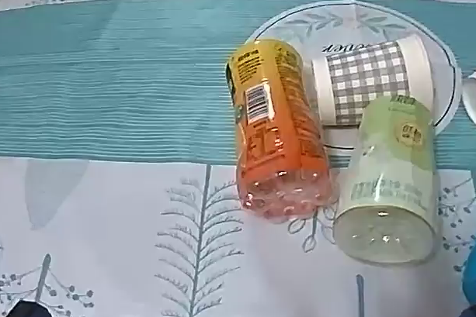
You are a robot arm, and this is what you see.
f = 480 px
- If a sideways scanning beam hits the orange bottle located at column 277, row 136 after the grey checked cup located at column 374, row 81, is it travelling toward the right or left?
= left
- Sweeping your gaze up the frame from its lower edge, which would you notice first, the orange bottle located at column 277, row 136 or the grey checked cup located at column 374, row 81?
= the orange bottle
- Tearing strips off a print of this image starting at its top, which of the pale green bottle located at column 390, row 186 or the orange bottle located at column 277, row 136 is torn away first?
= the orange bottle
- To remove the pale green bottle located at column 390, row 186 from the shot by discarding one half, left or right, which half goes?
= right
- Starting at the middle of the photo, does the path to the grey checked cup located at column 374, row 81 head away from or towards the right border?
= towards
- If the image is covered over from the top downward, is the pale green bottle located at column 390, row 186 hidden before the grey checked cup located at column 374, row 81?
= no
